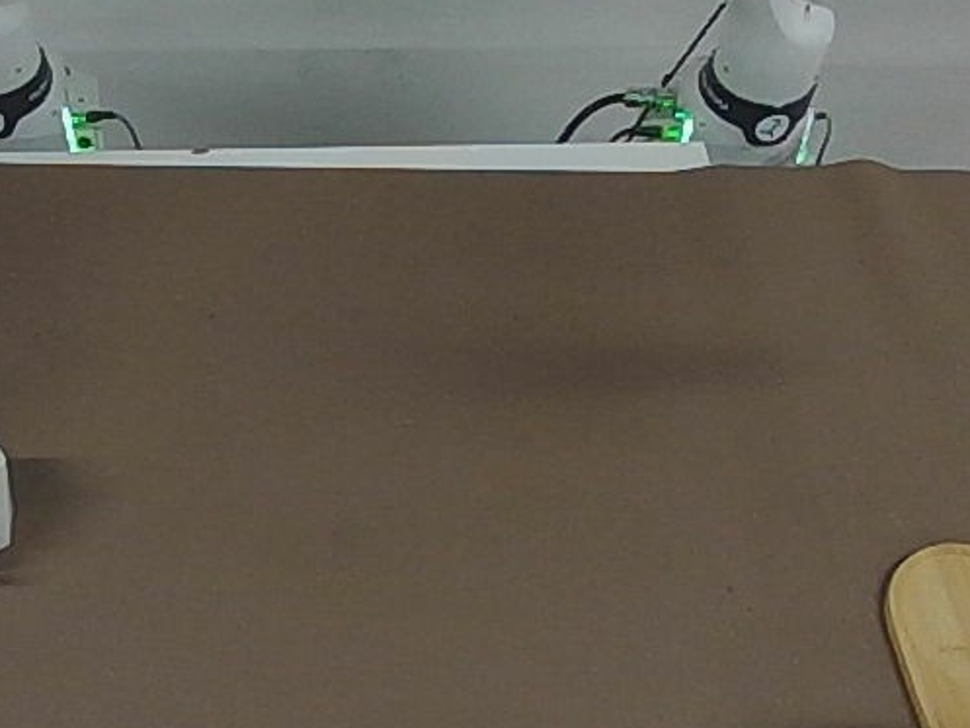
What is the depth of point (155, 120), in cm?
199.1
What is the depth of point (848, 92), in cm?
199.2
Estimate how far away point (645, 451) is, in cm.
104.9
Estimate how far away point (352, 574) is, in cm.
97.0
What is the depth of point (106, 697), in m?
0.907
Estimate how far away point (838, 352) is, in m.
1.104
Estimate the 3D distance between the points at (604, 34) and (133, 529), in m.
1.251
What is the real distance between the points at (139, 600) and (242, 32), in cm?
115.4
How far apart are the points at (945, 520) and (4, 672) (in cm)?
77.5
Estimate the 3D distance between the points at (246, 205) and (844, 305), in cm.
58.8
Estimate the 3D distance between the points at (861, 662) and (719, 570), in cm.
12.5
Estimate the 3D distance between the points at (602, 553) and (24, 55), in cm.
78.0
